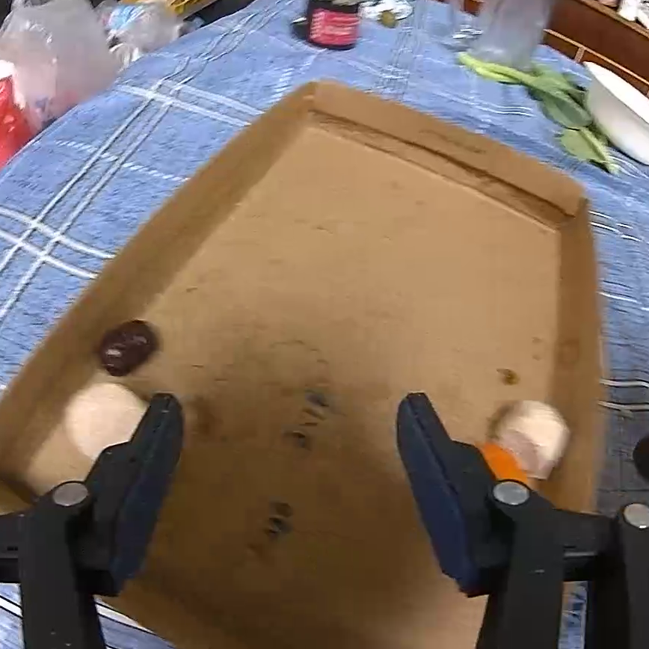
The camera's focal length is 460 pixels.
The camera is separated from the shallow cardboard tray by 24 centimetres.
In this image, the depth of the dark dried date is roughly 17 centimetres.
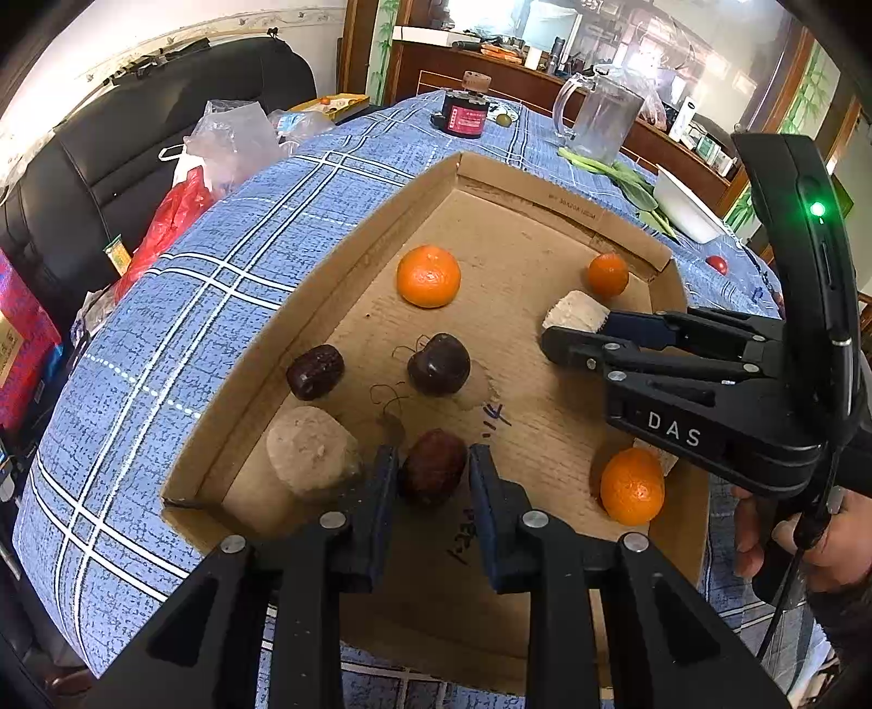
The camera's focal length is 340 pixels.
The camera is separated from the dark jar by 32 centimetres.
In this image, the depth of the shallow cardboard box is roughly 24 centimetres.
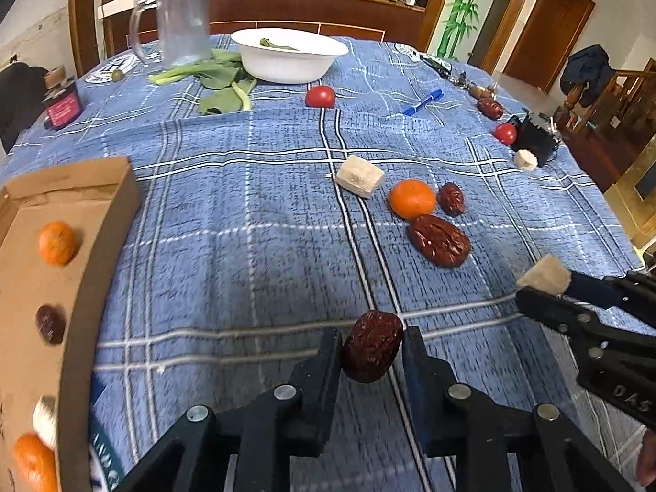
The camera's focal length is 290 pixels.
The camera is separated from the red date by 11 centimetres.
